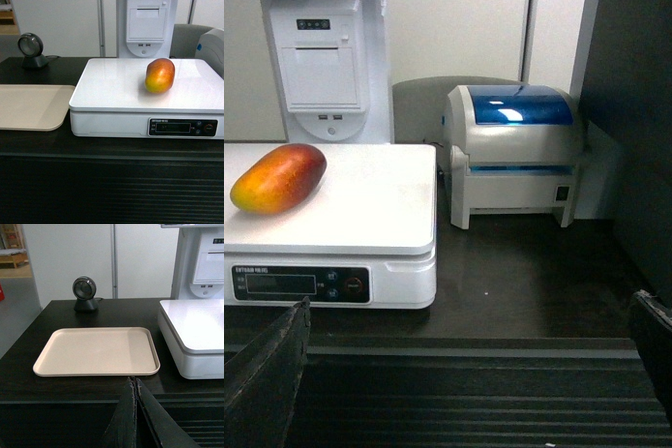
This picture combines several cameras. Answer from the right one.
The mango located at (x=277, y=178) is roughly 6 centimetres across.
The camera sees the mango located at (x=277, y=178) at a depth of 39 centimetres.
